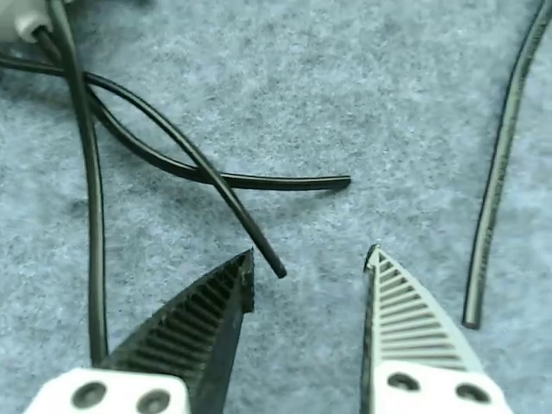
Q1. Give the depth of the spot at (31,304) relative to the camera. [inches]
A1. 5.1 in

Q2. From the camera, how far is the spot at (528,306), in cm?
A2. 12.7 cm

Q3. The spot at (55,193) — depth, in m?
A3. 0.132 m

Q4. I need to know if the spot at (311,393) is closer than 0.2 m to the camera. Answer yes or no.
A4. Yes

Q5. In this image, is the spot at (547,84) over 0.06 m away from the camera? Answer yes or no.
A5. Yes

